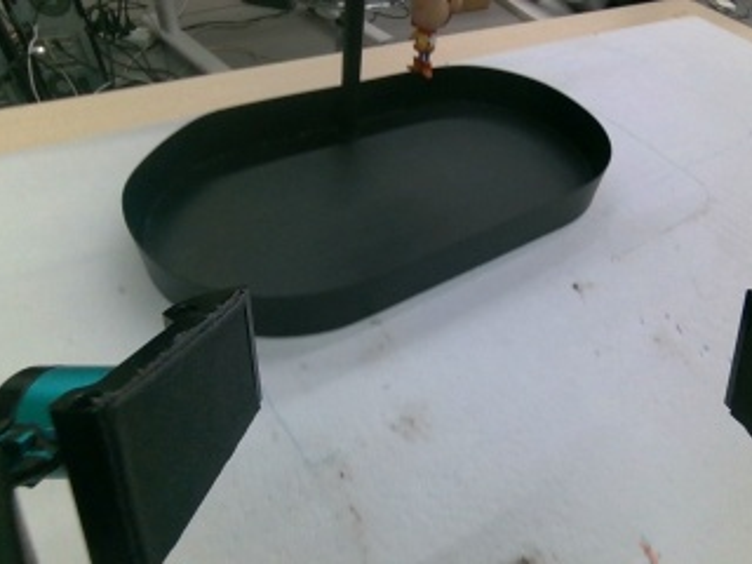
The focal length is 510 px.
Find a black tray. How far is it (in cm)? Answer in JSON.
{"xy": [330, 196], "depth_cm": 30.7}
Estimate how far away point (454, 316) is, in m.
0.261
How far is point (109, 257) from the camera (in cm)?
25.5
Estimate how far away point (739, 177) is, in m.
0.392
